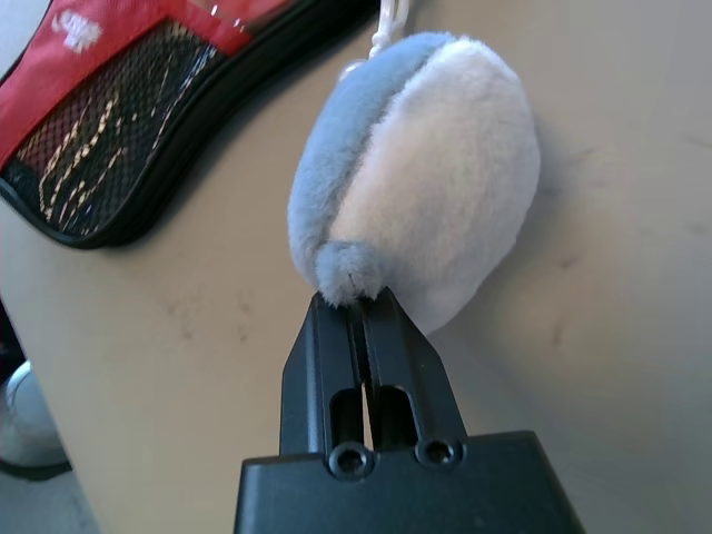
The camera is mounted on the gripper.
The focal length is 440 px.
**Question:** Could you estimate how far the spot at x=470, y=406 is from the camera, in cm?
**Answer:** 16.7 cm

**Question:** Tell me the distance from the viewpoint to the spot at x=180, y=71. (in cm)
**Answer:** 22.0 cm

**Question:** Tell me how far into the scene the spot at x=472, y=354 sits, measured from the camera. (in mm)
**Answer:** 169 mm

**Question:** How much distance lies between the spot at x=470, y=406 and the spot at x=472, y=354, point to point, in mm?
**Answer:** 20 mm

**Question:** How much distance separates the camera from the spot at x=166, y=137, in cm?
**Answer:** 21.9 cm

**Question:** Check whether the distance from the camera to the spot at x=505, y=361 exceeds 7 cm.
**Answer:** yes

